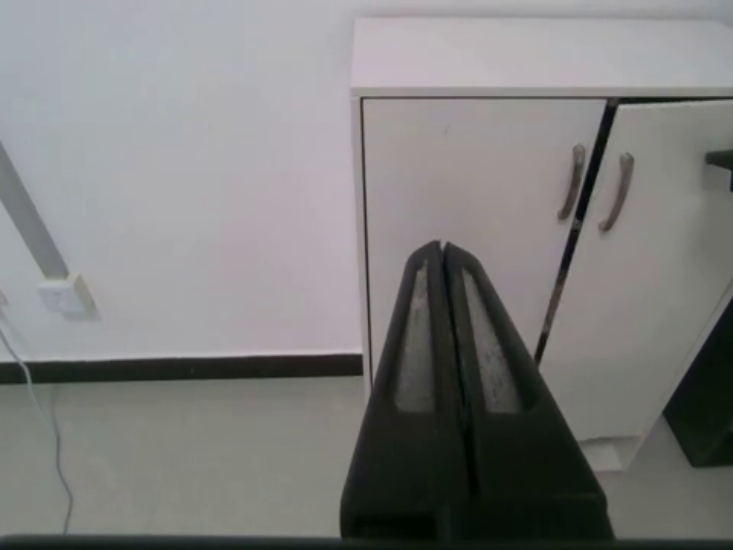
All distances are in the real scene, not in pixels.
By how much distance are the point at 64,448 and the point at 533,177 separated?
103.6cm

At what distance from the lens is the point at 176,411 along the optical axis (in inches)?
42.64

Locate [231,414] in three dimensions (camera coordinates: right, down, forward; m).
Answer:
(-0.283, 0.294, 1.074)

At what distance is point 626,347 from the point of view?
69.9 centimetres

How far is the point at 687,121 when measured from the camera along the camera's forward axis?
1.572ft

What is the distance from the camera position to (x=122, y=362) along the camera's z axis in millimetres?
1100

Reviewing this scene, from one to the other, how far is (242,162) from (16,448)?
76.3 centimetres

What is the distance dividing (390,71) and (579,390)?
0.565 meters

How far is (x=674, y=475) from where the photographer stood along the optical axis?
3.115 feet

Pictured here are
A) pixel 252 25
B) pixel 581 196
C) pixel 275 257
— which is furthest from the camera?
pixel 275 257

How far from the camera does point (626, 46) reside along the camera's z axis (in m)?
0.555

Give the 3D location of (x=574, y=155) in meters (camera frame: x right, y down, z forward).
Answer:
(0.211, -0.122, 0.497)

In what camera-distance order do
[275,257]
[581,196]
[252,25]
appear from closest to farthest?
[581,196] < [252,25] < [275,257]

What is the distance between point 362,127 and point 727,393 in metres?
0.802

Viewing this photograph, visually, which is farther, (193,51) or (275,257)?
(275,257)

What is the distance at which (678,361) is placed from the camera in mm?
720

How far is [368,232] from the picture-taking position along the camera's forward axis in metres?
0.545

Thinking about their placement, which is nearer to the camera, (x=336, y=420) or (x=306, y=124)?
(x=306, y=124)

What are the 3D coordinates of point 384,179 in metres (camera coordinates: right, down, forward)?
(0.018, -0.096, 0.508)

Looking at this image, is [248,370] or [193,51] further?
[248,370]

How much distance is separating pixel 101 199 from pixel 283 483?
59.9cm

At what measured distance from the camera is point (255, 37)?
2.259ft

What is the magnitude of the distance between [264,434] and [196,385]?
207mm
